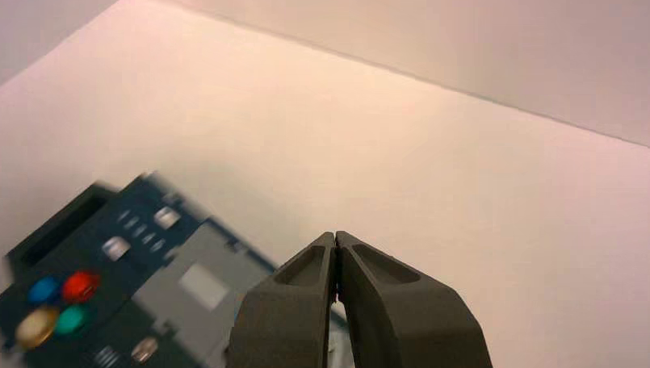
Weighing the point at (126, 341) against the point at (422, 211) for camera distance, the nearer is the point at (126, 341).
Looking through the camera, the point at (220, 240) is about 35.4 centimetres away.
The distance separating the point at (571, 299) and the point at (220, 240) is roughly 40.2 centimetres.
The range from the camera to the point at (571, 299) is 39.9 centimetres.
Looking through the camera, the point at (64, 306) is about 32.1 centimetres away.
Along the camera's viewing axis, the point at (454, 224) is 45.3 centimetres out.
The estimated depth of the point at (400, 230) from the camera is 45.1 centimetres.
